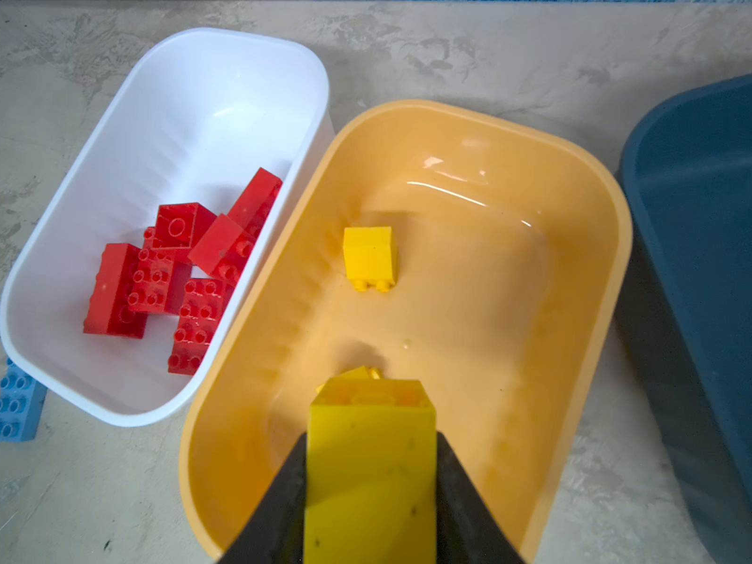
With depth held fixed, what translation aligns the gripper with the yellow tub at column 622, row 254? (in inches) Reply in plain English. In its own frame, the gripper should go toward the yellow tub at column 622, row 254 by 4.6 inches right and 1.2 inches up.
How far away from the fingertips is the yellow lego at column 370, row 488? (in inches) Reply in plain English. The straight-line distance between the gripper tips and the yellow lego at column 370, row 488 is 0.8 inches.
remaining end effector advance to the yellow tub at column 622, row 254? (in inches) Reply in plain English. The axial distance from the jaws to the yellow tub at column 622, row 254 is 2.8 inches.
